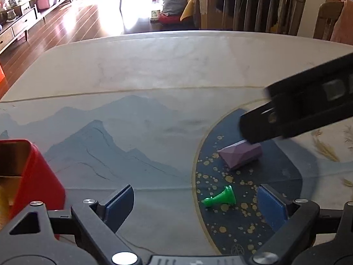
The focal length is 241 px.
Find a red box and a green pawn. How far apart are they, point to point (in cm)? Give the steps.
Red box: at (37, 173), depth ≈ 15.2 cm
Green pawn: at (220, 197), depth ≈ 18.7 cm
Gap in the image plane ≈ 14.1 cm
Depth gap = 18.7 - 15.2 = 3.5 cm
Total distance = √(gap in the image plane² + depth gap²) = √(14.1² + 3.5²) = 14.5 cm
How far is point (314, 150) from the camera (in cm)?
23.5
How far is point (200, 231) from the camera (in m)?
0.175
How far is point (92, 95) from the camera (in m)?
0.291
